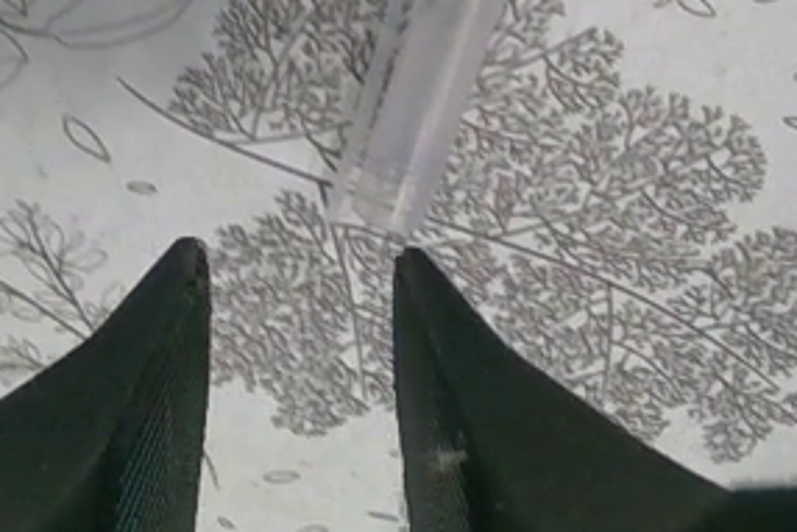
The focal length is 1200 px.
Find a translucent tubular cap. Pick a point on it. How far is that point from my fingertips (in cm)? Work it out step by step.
Where the fingertips would meet: pixel (306, 267), depth ≈ 14.9 cm
Translucent tubular cap: pixel (444, 4), depth ≈ 16.5 cm
Forward = object depth − fingertip depth = 16.5 − 14.9 = 1.6 cm
Right of the fingertips ≈ 1.9 cm
Down from the fingertips ≈ -3.4 cm
Total distance = √(forward² + right² + down²) = √(1.6² + 1.9² + (-3.4)²) = 4.2 cm
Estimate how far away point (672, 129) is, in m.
0.18
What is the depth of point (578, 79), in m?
0.17
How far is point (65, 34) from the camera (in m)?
0.16
